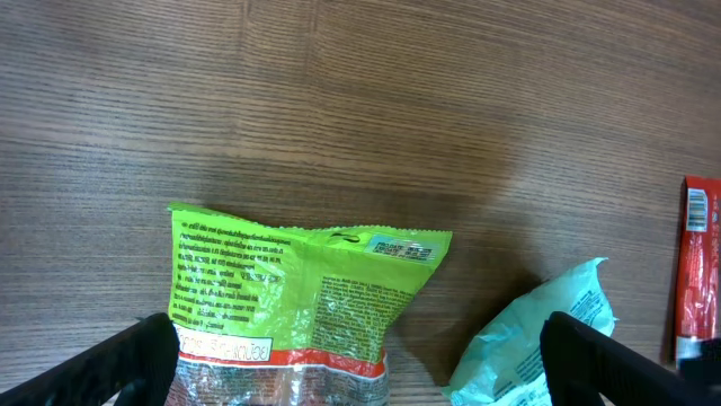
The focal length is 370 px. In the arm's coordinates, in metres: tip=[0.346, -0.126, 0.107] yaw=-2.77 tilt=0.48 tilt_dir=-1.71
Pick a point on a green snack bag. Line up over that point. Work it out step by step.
Green snack bag: pixel (291, 297)
Spot straight below the gripper: (314, 263)
Gap right in the picture: about -0.012 m
Gap up in the picture: about -0.016 m
Picture right, in the arm's axes = (cos(yaw), sin(yaw)) = (cos(-2.77), sin(-2.77)) = (-0.932, -0.363)
Picture up, in the arm's axes = (-sin(yaw), cos(yaw)) = (0.363, -0.932)
Move = gap right * picture right + gap up * picture up = -0.012 * (-0.932, -0.363) + (-0.016) * (0.363, -0.932) = (0.005, 0.019) m
Goal = tip + move = (0.346, -0.126) + (0.005, 0.019) = (0.351, -0.107) m
Length of the move = sqrt(0.005^2 + 0.019^2) = 0.01965 m
Lined up before the move (within 0.02 m)? 0.01965 < 0.02, so yes
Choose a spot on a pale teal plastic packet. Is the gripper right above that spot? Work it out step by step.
Pale teal plastic packet: pixel (499, 377)
Spot straight below the gripper: (314, 263)
Gap right in the picture: about 0.109 m
Gap up in the picture: about -0.073 m
Picture right, in the arm's axes = (cos(yaw), sin(yaw)) = (cos(-2.77), sin(-2.77)) = (-0.932, -0.363)
Picture up, in the arm's axes = (-sin(yaw), cos(yaw)) = (0.363, -0.932)
Move = gap right * picture right + gap up * picture up = 0.109 * (-0.932, -0.363) + (-0.073) * (0.363, -0.932) = (-0.128, 0.028) m
Goal = tip + move = (0.346, -0.126) + (-0.128, 0.028) = (0.218, -0.098) m
Length of the move = sqrt((-0.128)^2 + 0.028^2) = 0.131 m
Lined up (within 0.02 m)? 0.131 >= 0.02, so no
